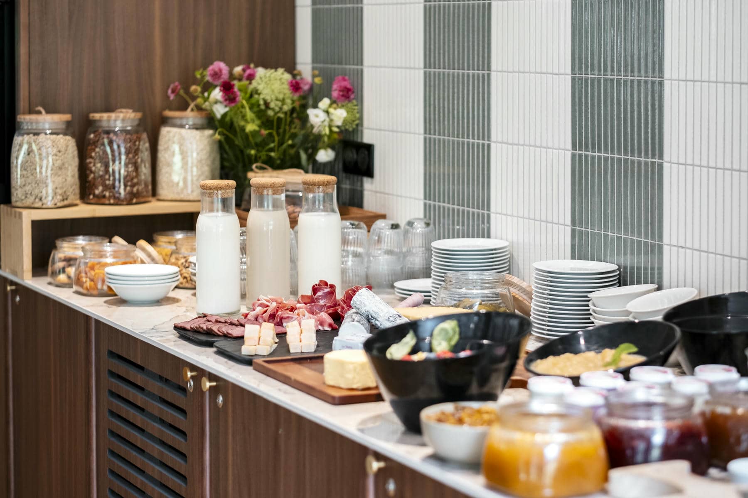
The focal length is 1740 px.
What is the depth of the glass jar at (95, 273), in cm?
382.7
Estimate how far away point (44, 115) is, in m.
4.10
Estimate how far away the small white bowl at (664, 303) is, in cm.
295.4
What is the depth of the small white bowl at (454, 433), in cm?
235.6
